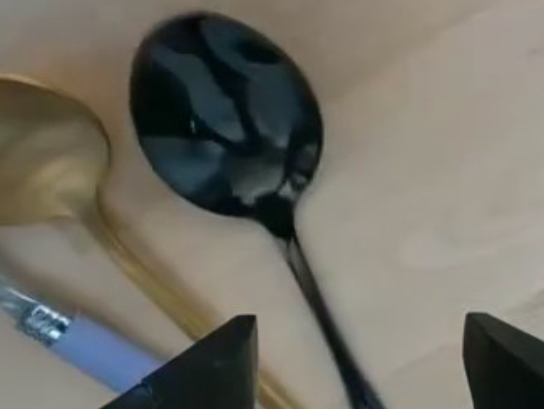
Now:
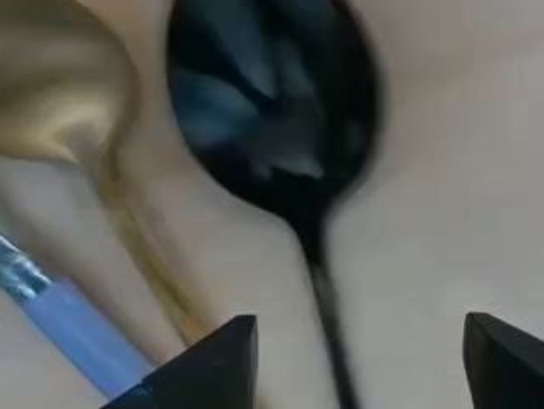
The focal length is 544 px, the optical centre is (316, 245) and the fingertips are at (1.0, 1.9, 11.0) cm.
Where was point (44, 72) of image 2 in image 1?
[37, 154]
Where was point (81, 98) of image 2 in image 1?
[70, 166]
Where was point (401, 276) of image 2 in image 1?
[367, 247]
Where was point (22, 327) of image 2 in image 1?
[54, 365]
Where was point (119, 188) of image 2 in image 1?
[111, 229]
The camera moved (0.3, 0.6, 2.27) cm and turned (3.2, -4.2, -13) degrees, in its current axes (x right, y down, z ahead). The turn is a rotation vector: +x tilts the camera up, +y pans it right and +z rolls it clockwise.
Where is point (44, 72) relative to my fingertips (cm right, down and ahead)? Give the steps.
Same point in image 1: (37, 154)
Lens distortion: small
Without the rotation = (37, 154) rotated by (-3.2, 4.2, 13) degrees = (111, 134)
Disparity in x = 111 - 44 = 67 px
Pixels from centre = 111 - 316 = -205 px
Depth = (focal length * move right - pixels from centre * move ahead) / disparity = (544 * 0.3 - (-205) * 2.27) / 67 = (163.2 - (-465.35)) / 67 = 628.55 / 67 = 9.4 cm
Right of the camera = (x - centre x) * depth / focal length = (44 - 316) * 9.4 / 544 = -4.7 cm
Down from the camera = (y - centre y) * depth / focal length = (72 - 245) * 9.4 / 544 = -3.0 cm
Offset = (right, down, depth) - fingertips = (-4.7, -3.0, 9.4) - (1.0, 1.9, 11.0) = (-5.7, -4.9, -1.6) cm
Would closing now pinch that exact spot? no
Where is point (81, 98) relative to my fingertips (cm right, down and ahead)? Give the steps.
Same point in image 1: (70, 166)
Lens distortion: small
Without the rotation = (70, 166) rotated by (-3.2, 4.2, 13) degrees = (138, 152)
Disparity in x = 138 - 81 = 57 px
Pixels from centre = 138 - 316 = -178 px
Depth = (focal length * move right - pixels from centre * move ahead) / disparity = (544 * 0.3 - (-178) * 2.27) / 57 = (163.2 - (-404.06)) / 57 = 567.26 / 57 = 10.0 cm
Right of the camera = (x - centre x) * depth / focal length = (81 - 316) * 10.0 / 544 = -4.3 cm
Down from the camera = (y - centre y) * depth / focal length = (98 - 245) * 10.0 / 544 = -2.7 cm
Offset = (right, down, depth) - fingertips = (-4.3, -2.7, 10.0) - (1.0, 1.9, 11.0) = (-5.3, -4.6, -1.0) cm
Would closing now pinch that exact spot? no
